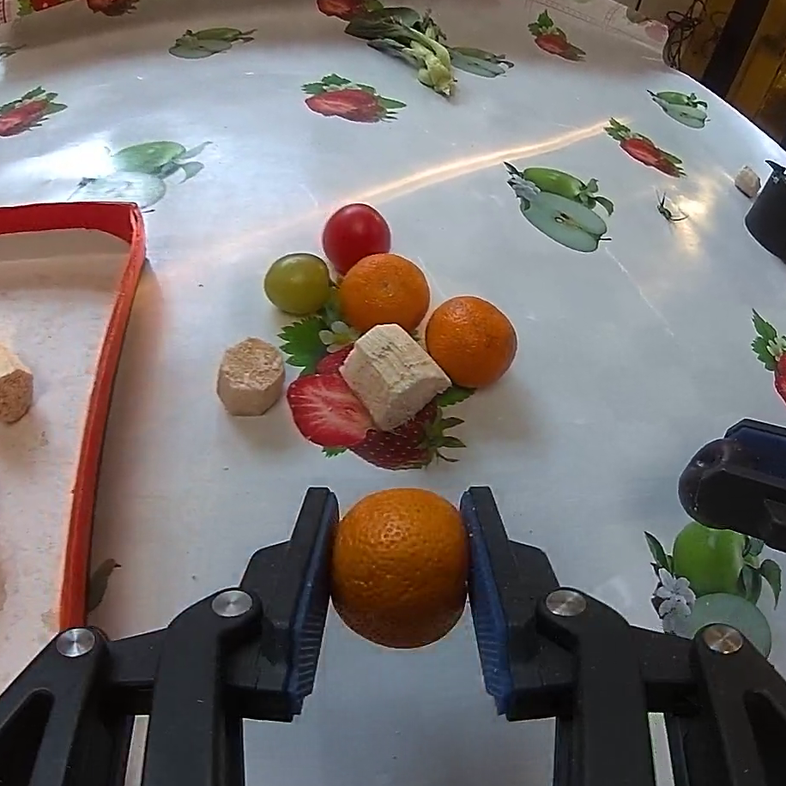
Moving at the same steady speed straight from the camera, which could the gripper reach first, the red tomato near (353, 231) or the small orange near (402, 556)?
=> the small orange
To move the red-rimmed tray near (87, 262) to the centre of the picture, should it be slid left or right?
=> right
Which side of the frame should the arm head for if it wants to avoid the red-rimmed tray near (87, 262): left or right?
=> right
